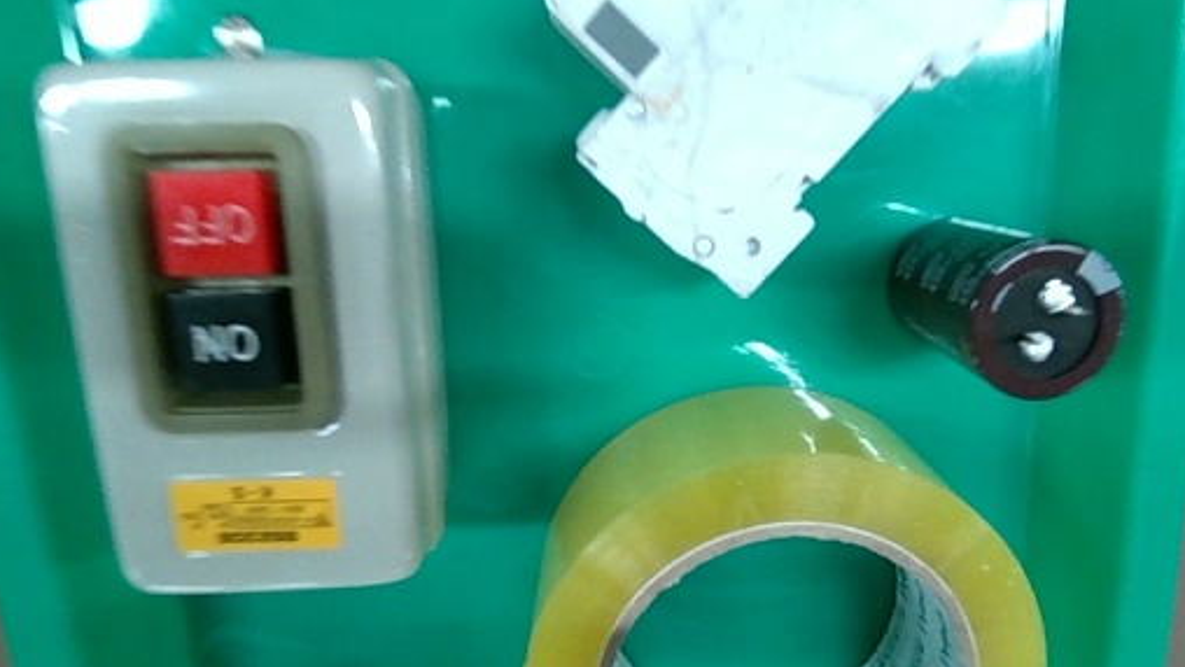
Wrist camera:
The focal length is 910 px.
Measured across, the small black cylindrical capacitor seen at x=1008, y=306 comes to 2.8 centimetres.
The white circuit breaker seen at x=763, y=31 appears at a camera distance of 16.4 centimetres.
